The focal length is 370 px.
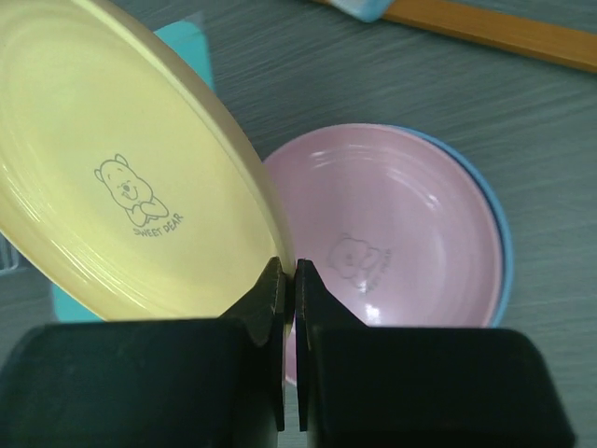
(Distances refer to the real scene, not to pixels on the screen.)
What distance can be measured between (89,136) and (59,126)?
0.056 ft

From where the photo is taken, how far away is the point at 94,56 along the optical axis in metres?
0.129

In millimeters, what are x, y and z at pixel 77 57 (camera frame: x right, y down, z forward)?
(-82, -61, 134)

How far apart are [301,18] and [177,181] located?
9.57 inches

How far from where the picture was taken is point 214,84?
0.355 meters

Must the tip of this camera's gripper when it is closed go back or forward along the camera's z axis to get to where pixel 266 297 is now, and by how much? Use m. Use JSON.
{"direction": "back", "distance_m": 0.050}

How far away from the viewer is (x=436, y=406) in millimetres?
30

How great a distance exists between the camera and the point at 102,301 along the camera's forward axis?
8.70 inches

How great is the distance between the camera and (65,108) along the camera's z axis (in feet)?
0.515

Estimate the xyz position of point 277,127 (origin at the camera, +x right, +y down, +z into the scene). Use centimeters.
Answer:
(-2.0, -8.7, 33.2)

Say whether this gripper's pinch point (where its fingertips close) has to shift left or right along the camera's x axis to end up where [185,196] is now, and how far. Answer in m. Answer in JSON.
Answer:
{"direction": "left", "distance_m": 0.048}

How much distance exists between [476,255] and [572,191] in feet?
0.283

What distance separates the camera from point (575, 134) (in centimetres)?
25.5

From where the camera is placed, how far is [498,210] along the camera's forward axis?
235 mm

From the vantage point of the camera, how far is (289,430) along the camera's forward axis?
0.104m

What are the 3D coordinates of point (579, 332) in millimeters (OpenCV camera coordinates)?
(195, 76, 252)

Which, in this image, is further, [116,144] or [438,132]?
[438,132]

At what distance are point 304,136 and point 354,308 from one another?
0.134 m

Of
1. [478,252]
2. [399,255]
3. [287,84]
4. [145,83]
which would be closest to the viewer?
[145,83]

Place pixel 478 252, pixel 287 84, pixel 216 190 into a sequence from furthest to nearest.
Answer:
pixel 287 84, pixel 478 252, pixel 216 190

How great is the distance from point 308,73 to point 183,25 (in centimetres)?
15.1

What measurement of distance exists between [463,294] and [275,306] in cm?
19.7

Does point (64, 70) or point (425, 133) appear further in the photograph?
point (425, 133)

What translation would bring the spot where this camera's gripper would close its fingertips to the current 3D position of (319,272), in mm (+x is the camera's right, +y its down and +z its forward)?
(18, 20, 137)

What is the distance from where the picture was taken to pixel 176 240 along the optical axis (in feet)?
0.598

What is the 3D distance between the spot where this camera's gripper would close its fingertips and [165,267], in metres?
0.087

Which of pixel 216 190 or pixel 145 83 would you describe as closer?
pixel 145 83
